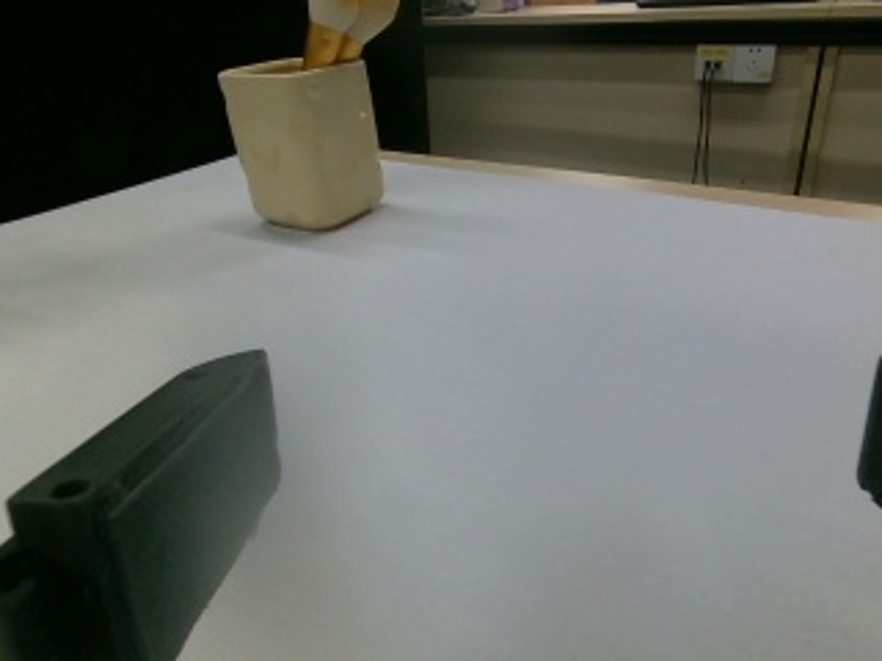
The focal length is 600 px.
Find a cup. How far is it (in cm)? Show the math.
Position in the image: (299, 111)
Opposite edges: (237, 155), (375, 132)
Apparent size = √((375 - 237)² + (155 - 132)²) = 140 px
Physical size ≈ 9.7 cm
Distance = focal length × physical size / apparent size = 600 × 9.7 / 140 = 41.6 cm
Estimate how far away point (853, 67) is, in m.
1.272
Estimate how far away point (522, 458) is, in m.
0.217
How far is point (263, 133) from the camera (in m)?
0.396
